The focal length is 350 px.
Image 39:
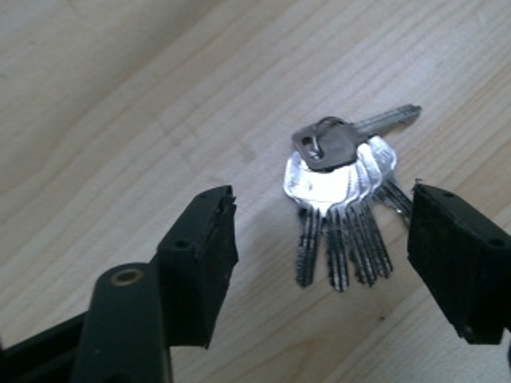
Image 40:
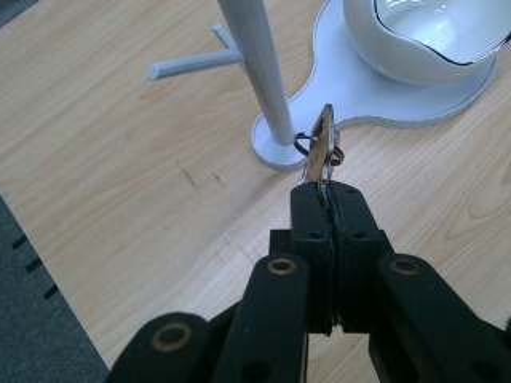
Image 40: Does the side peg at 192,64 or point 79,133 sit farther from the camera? Point 79,133.
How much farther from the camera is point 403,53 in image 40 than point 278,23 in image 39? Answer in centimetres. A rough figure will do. 9 cm.
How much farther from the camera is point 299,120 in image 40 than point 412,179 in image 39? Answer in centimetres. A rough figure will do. 17 cm.
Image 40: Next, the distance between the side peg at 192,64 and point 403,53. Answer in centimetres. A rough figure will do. Approximately 15 cm.
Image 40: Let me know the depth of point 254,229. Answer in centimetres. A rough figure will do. Approximately 30 cm.
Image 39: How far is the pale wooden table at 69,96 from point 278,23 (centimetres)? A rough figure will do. Approximately 9 cm.
